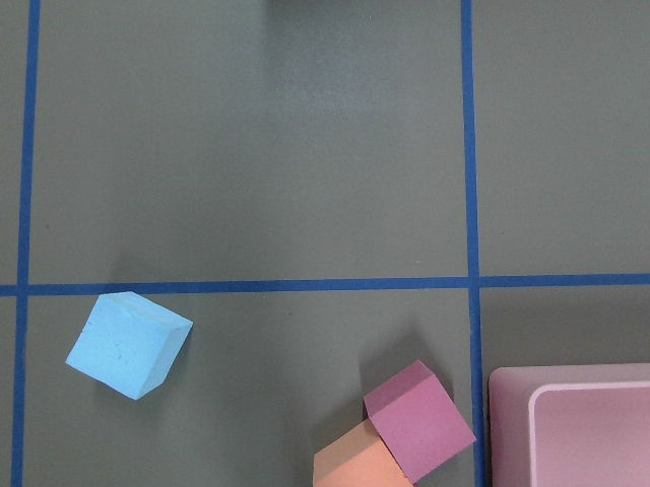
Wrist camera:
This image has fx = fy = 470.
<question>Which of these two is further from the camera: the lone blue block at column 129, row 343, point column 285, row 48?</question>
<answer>point column 285, row 48</answer>
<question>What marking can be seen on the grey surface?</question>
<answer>Straight blue grid lines</answer>
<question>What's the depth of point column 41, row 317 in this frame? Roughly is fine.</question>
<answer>0.42 m</answer>
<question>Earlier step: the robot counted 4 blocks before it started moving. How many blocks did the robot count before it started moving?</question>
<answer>The robot counted 4 blocks before it started moving.</answer>
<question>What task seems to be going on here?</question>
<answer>Sorting or picking up blocks</answer>
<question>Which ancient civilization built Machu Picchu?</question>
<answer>The Inca</answer>
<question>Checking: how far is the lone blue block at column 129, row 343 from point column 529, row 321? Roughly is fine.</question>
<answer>0.34 m</answer>
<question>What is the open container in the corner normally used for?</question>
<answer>It is normally used for holding or storing small items.</answer>
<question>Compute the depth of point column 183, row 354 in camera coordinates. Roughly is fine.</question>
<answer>0.41 m</answer>
